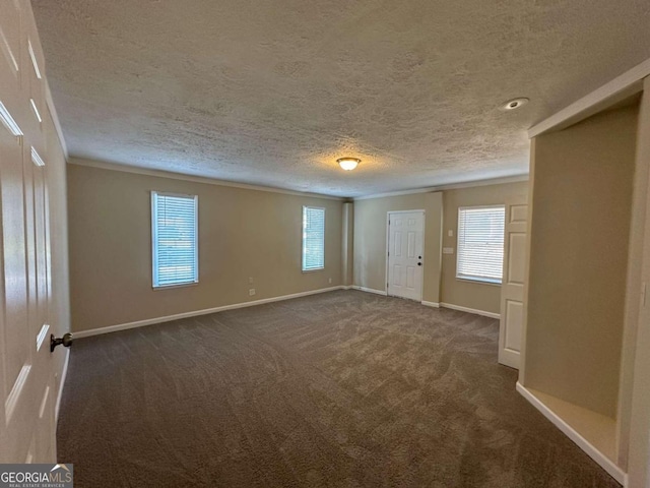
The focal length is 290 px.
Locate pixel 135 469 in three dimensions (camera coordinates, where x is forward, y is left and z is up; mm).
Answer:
(1796, 1192, -1415)

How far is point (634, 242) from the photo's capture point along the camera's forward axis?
5.65 feet

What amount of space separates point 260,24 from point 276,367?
9.89 ft

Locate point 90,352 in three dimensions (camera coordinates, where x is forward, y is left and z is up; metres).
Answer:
(3.45, 2.83, -1.31)

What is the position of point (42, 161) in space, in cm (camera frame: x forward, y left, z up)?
(109, 108, 32)

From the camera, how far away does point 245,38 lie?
4.80 feet

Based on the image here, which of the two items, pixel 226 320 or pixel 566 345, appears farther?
pixel 226 320

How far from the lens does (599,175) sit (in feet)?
7.39

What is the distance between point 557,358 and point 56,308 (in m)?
4.19

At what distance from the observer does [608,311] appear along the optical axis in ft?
7.29

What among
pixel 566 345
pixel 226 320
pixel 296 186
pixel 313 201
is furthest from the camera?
pixel 313 201

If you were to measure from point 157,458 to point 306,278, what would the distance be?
195 inches

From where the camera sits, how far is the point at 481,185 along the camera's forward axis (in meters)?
5.15

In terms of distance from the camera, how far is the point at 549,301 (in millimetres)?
2529

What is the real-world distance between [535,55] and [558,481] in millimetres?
2513

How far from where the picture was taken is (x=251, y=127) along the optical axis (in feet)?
8.60

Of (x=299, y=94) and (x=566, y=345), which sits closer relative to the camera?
(x=299, y=94)

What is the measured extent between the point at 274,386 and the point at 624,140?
3.52 metres

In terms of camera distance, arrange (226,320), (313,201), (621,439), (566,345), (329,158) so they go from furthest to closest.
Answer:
(313,201) → (226,320) → (329,158) → (566,345) → (621,439)

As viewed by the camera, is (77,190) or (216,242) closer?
(77,190)

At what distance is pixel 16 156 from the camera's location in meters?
0.71

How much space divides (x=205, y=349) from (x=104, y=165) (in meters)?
2.94

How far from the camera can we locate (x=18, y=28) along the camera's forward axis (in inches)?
29.8
